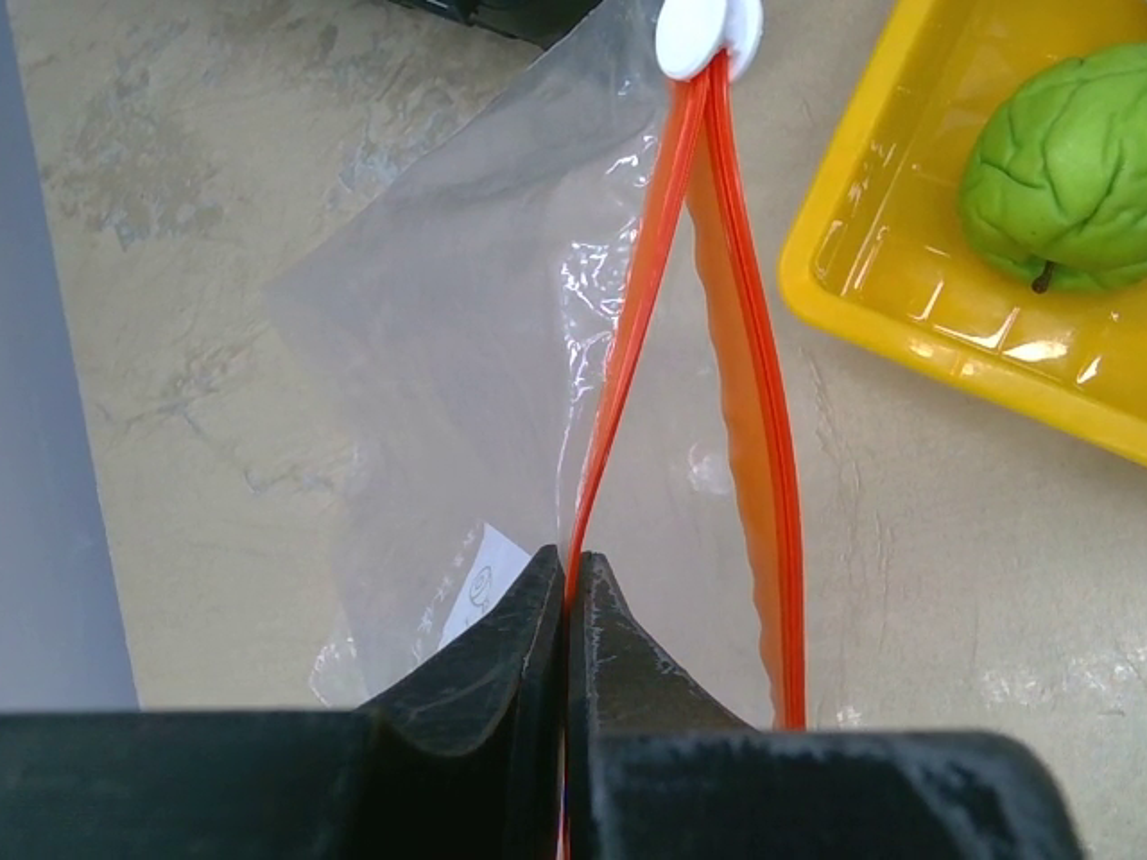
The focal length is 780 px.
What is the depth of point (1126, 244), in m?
0.223
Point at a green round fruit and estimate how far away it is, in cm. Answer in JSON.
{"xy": [1092, 162], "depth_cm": 21.2}
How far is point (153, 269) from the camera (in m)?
0.414
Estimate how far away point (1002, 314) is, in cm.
27.8
